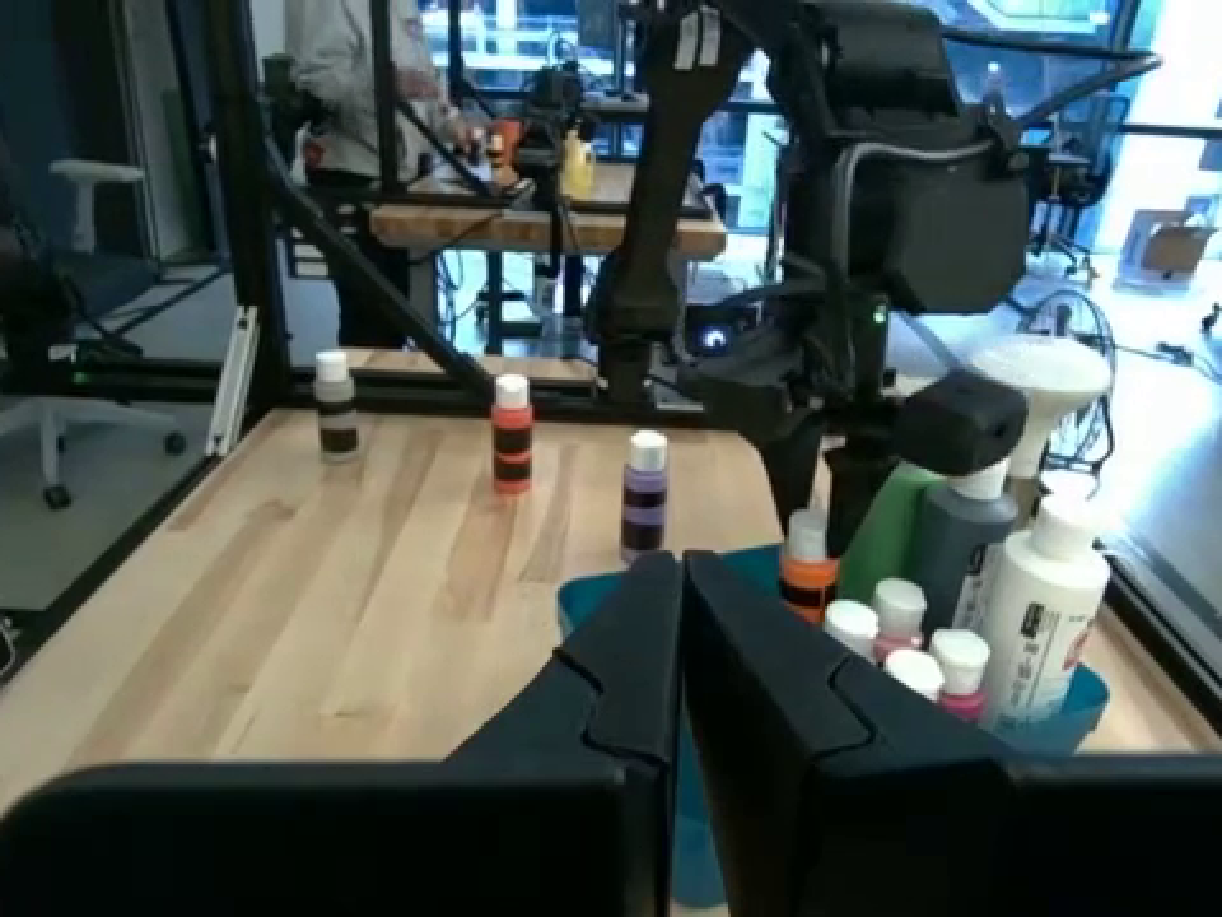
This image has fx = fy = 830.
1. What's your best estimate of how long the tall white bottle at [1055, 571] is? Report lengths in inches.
A ruler laid along the tall white bottle at [1055, 571] would read about 4.6 in.
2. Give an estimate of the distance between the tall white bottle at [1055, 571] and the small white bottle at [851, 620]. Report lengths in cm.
distance from the tall white bottle at [1055, 571] to the small white bottle at [851, 620] is roughly 9.8 cm
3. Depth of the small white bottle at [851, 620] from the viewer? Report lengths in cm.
Looking through the camera, the small white bottle at [851, 620] is about 41.1 cm away.
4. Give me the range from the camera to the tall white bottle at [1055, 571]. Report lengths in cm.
The tall white bottle at [1055, 571] appears at a camera distance of 39.3 cm.
